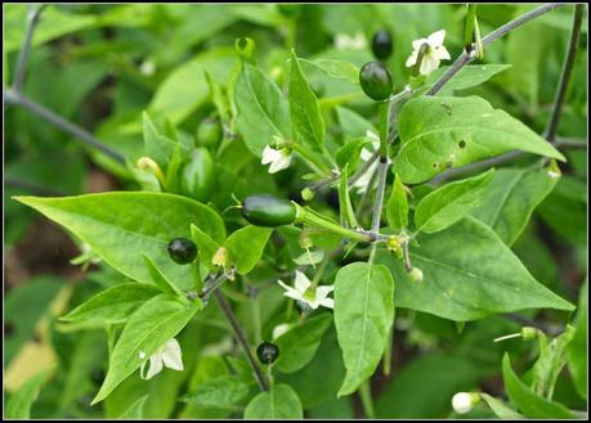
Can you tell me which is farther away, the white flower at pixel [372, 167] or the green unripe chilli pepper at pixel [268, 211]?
The white flower

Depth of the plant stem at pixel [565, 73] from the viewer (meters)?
Around 0.386 metres

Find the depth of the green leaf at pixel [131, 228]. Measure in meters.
Around 0.342 metres

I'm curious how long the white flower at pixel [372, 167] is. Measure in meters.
Around 0.016 metres

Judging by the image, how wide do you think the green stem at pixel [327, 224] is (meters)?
Around 0.002 metres

